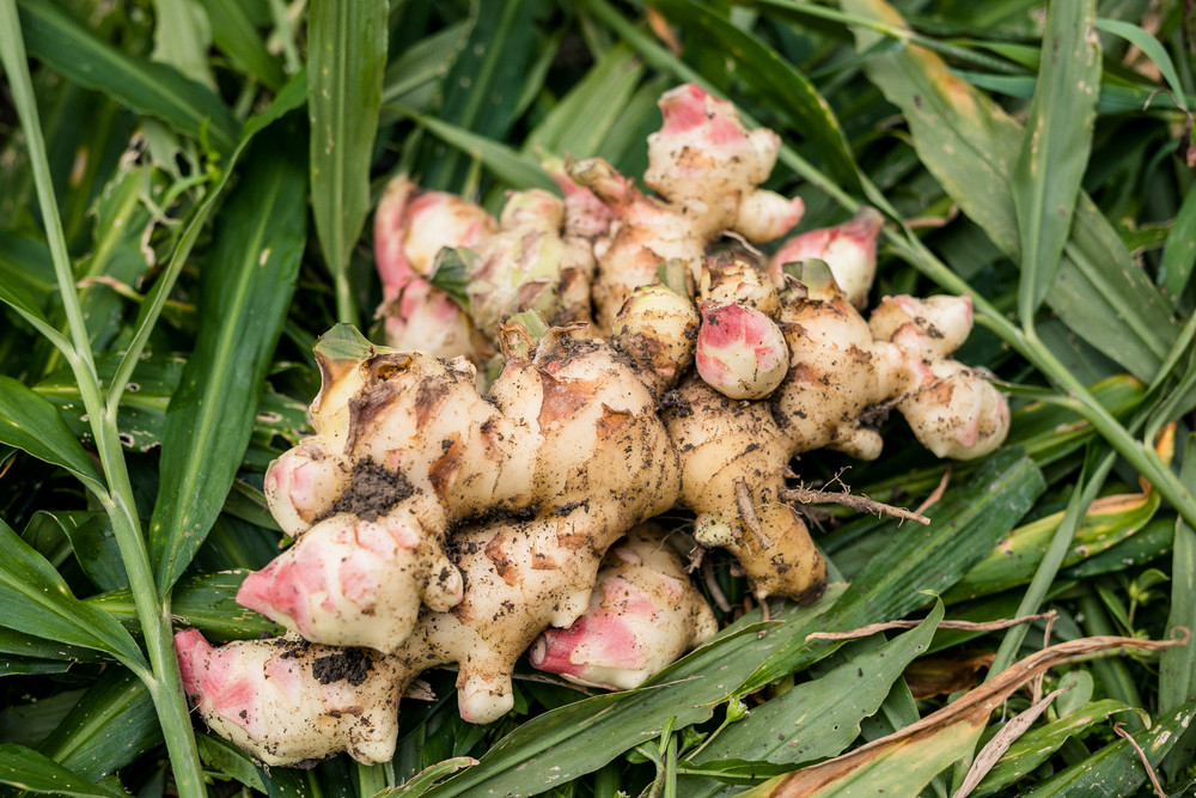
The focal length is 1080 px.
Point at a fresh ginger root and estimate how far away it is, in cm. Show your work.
Pixel: (571, 439)
Edge pixels: (194, 696), (876, 230)
Apparent size = √((876 − 194)² + (696 − 230)²) = 826 px
Physical size ≈ 20.0 cm
Depth = focal length × physical size ÷ apparent size = 1080 × 20.0 ÷ 826 = 26.2 cm
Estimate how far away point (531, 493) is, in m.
0.254
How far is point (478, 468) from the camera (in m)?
0.246
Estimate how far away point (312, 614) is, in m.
0.228
